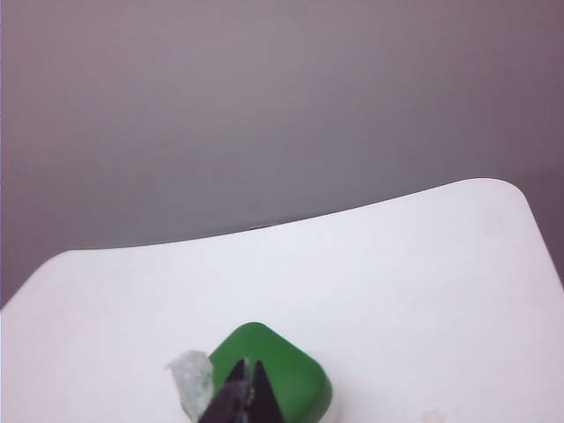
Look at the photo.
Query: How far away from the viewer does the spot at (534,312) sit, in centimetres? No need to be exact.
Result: Roughly 32 cm from the viewpoint.
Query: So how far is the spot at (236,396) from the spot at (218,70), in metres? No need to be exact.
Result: The distance is about 0.70 m.
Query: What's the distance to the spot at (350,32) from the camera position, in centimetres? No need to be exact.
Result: It's about 63 cm away.
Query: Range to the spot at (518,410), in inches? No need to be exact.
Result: It's 11 in away.
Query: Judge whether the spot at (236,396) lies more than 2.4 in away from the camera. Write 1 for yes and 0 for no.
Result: 1
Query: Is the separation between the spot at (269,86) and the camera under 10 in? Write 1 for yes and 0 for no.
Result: 0
